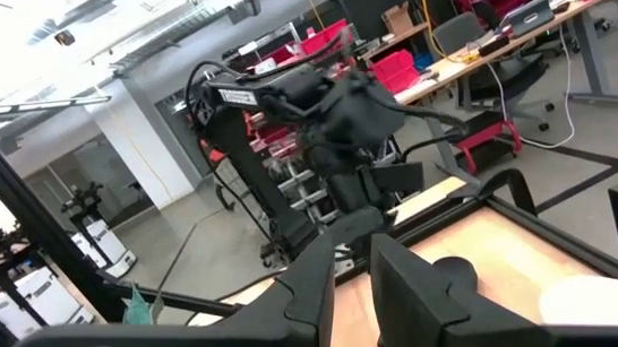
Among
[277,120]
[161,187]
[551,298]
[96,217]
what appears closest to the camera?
[551,298]

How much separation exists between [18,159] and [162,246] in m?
2.252

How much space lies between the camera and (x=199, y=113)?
616 millimetres

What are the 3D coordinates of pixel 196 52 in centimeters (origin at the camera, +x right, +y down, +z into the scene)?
(-163.8, -176.0, 537.4)

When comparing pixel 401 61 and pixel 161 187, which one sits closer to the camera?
pixel 401 61

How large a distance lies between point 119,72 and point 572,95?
5.547 metres

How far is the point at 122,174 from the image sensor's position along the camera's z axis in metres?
5.596

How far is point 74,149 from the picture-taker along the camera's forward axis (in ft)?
17.732

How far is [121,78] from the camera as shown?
17.688 feet

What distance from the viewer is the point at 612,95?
2.534m

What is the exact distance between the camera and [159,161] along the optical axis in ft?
18.631

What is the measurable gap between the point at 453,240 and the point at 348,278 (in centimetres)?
21.2

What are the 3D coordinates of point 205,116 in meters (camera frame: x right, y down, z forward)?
(-0.172, -0.094, 0.612)

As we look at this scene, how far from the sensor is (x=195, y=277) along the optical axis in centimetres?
356.3

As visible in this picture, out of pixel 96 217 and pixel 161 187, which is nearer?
pixel 96 217

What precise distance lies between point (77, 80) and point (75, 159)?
1160 mm

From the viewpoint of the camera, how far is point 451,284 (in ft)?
0.232

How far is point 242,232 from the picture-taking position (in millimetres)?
4024

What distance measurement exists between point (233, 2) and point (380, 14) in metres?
2.054

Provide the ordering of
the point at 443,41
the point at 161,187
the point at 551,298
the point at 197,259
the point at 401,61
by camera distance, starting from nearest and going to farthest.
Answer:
1. the point at 551,298
2. the point at 401,61
3. the point at 443,41
4. the point at 197,259
5. the point at 161,187

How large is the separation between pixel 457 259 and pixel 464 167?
93.91 inches

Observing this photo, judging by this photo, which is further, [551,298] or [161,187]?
[161,187]

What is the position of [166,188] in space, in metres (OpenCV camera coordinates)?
(-2.238, 0.236, 5.764)
